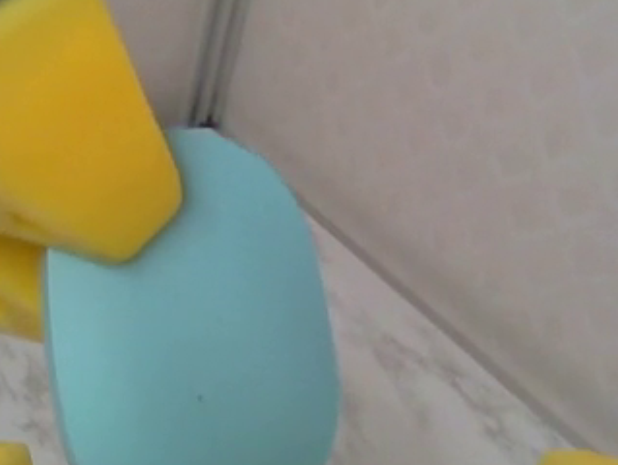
is the surface at (512, 421) nearer to camera compared to the surface at (123, 154)
[a] Yes
[b] No
Answer: [b] No
How far is the surface at (512, 421) located from the surface at (123, 154)?
[a] 15.2 inches
[b] 22.0 inches
Answer: [b] 22.0 inches
The surface at (301, 2) or the surface at (493, 210): which one is farther away from the camera?
[a] the surface at (493, 210)
[b] the surface at (301, 2)
Answer: [b] the surface at (301, 2)
Which is nearer in depth, the surface at (0, 190) or the surface at (394, 376)?
[a] the surface at (394, 376)
[b] the surface at (0, 190)
Answer: [b] the surface at (0, 190)
Let me check the distance from the surface at (493, 210) to the surface at (0, 190).
[a] 23.7 inches
[b] 56.7 inches
[c] 87.7 inches
[d] 36.7 inches
Answer: [a] 23.7 inches
Estimate how far from the lens the surface at (47, 99) is.
[a] 7.8 inches
[b] 16.1 inches
[c] 3.7 inches
Answer: [c] 3.7 inches
